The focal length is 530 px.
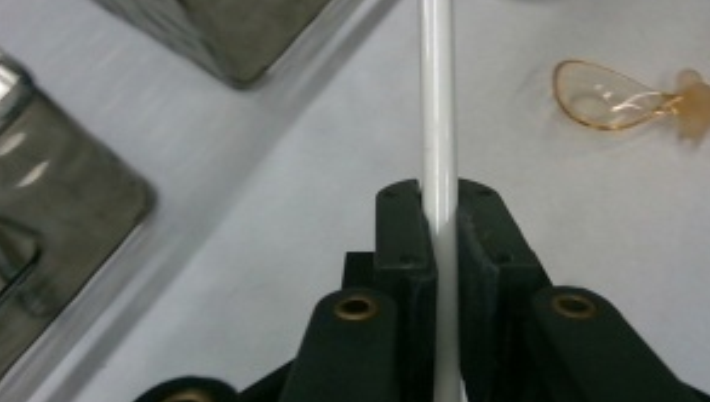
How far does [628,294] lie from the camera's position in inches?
6.77

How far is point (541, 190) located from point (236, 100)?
0.414ft

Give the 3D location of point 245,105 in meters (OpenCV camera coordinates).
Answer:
(-0.044, -0.039, 0.217)

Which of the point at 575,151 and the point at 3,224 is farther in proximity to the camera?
the point at 575,151

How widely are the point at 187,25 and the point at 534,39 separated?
135mm

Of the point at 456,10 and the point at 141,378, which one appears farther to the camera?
the point at 456,10

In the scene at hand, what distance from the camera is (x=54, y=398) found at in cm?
18.5

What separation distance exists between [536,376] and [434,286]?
0.75 inches

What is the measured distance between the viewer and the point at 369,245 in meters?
0.190

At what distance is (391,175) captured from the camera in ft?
0.651

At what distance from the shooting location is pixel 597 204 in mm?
184

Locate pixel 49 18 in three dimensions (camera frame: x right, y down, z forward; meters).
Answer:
(-0.138, -0.083, 0.245)

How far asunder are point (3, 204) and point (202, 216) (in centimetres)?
6.7

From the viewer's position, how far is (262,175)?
0.673 ft

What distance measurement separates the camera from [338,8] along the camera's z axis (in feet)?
0.750

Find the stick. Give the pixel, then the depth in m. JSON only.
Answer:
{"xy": [434, 42], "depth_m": 0.093}

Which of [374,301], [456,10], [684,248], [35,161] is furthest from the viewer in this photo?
[456,10]

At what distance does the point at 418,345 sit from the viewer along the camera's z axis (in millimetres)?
78
